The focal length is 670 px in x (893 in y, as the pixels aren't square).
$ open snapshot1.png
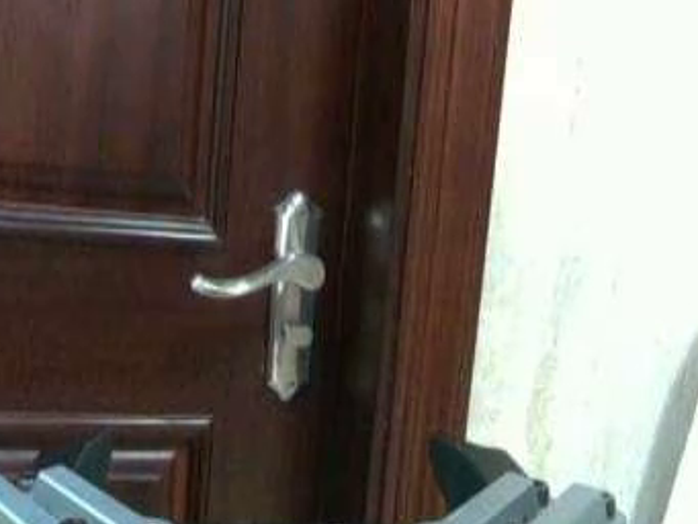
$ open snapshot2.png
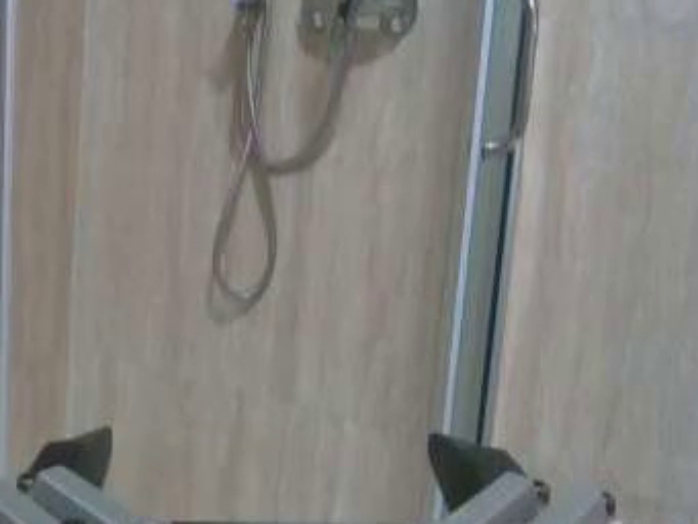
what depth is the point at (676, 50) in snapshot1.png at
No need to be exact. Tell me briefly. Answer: Maybe 62 cm.
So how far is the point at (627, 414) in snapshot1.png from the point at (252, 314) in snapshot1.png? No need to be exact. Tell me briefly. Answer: Best guess: 34 cm.
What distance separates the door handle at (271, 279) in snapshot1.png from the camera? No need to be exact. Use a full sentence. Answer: The camera is 56 cm from the door handle at (271, 279) in snapshot1.png.
